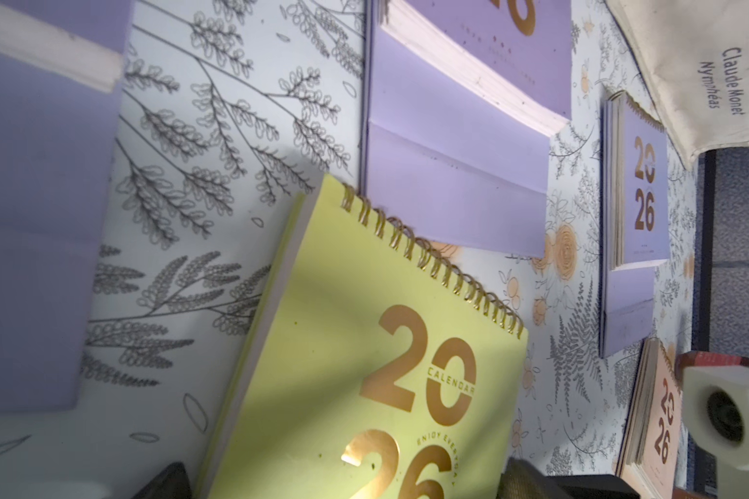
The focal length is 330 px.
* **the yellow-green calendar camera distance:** 4.6 inches
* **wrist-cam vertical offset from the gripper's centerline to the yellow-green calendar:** 0.9 inches down
